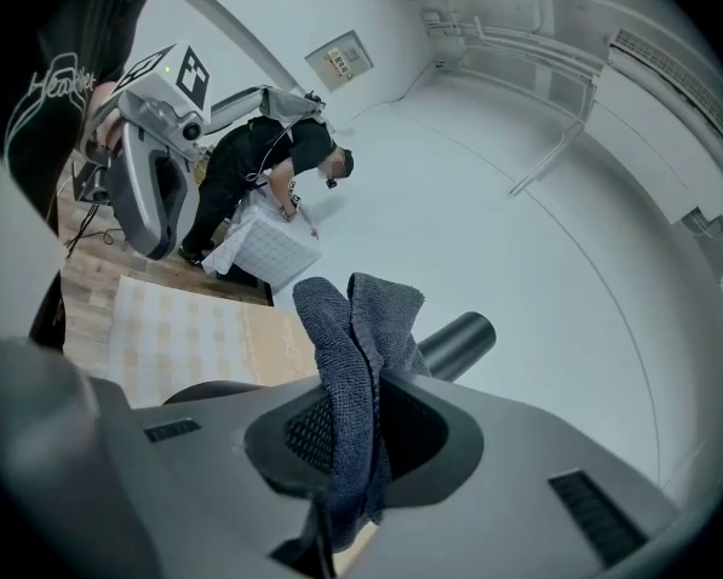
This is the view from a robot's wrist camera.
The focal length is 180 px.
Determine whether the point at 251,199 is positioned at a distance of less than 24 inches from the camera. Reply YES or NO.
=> NO.
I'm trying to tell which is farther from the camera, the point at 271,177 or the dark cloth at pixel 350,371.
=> The point at 271,177.
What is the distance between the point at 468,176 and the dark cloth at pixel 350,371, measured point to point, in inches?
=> 56.9 inches.
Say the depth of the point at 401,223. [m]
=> 1.179 metres.
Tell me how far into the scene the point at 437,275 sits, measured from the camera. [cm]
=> 100.1 centimetres.
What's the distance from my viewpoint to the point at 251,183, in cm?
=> 92.2 centimetres.
